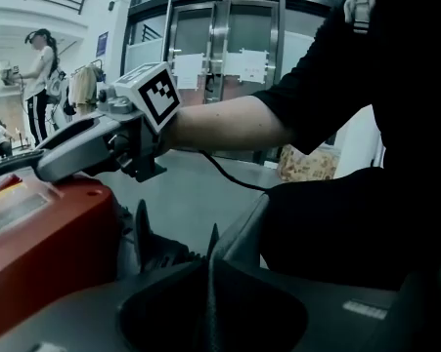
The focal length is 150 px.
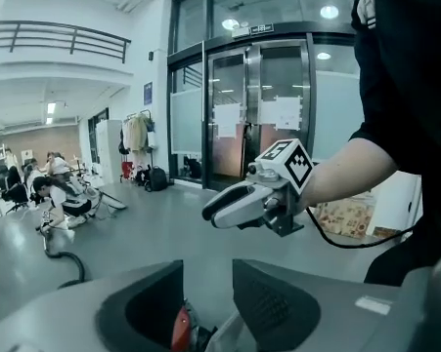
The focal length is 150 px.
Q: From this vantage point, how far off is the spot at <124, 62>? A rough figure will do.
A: 107 inches
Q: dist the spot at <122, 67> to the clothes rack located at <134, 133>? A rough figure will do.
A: 72 inches
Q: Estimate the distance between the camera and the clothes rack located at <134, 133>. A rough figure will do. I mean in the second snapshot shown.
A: 94 inches
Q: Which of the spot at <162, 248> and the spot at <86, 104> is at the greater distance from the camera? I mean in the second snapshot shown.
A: the spot at <86, 104>
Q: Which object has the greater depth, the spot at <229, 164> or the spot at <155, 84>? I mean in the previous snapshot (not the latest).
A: the spot at <229, 164>
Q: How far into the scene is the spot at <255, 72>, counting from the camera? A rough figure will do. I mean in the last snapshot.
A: 77 inches
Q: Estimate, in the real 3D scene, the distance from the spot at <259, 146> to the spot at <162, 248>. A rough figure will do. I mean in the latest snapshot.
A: 73 inches
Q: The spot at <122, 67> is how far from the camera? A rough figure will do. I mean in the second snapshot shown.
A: 100 inches
